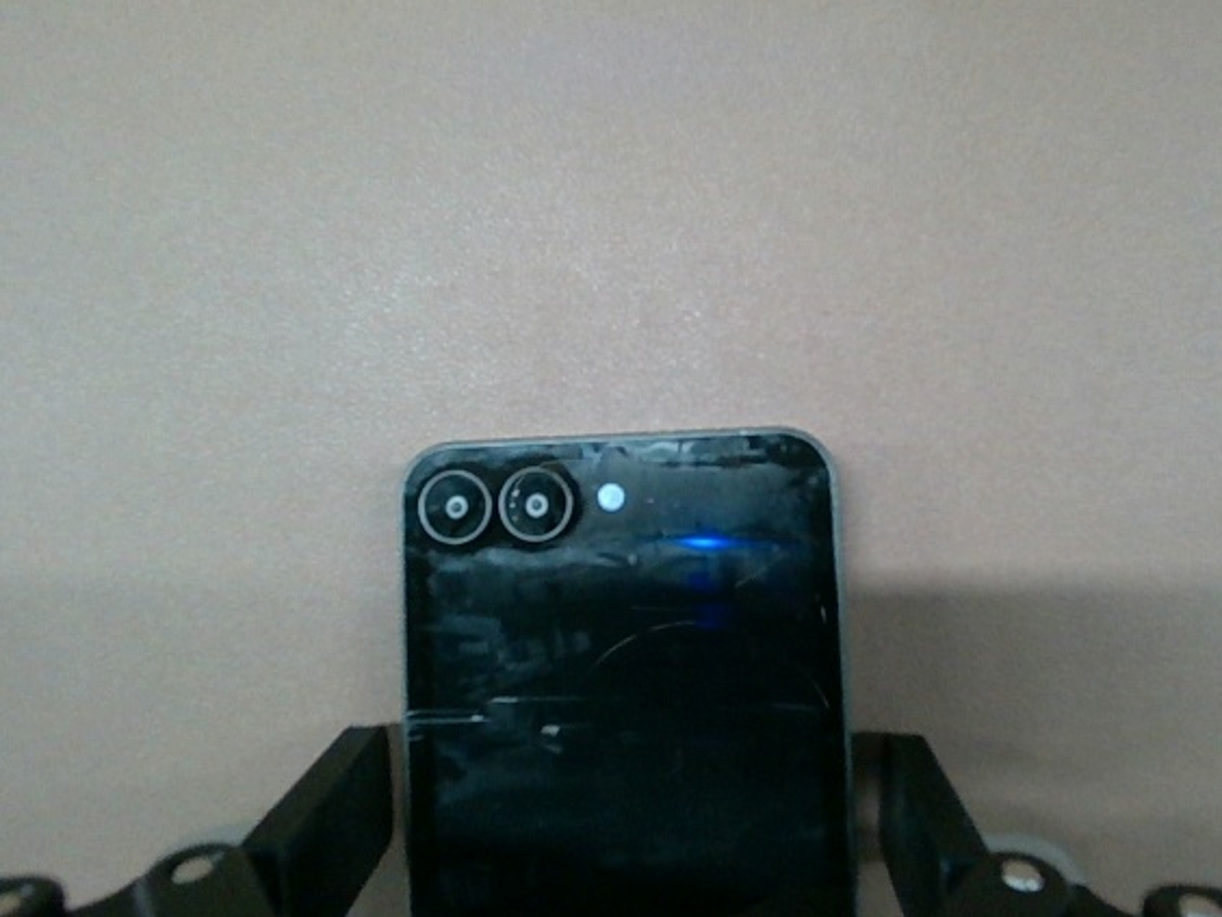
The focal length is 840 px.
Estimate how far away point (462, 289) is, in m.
0.154
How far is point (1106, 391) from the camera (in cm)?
14.7
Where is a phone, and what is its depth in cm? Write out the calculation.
Pixel: (629, 764)
Endpoints: (407, 700), (844, 685)
Apparent size = √((844 − 407)² + (700 − 685)²) = 437 px
Real size ≈ 7.0 cm
Depth = focal length × real size / apparent size = 840 × 7.0 / 437 = 13.5 cm
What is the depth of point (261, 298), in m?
0.156
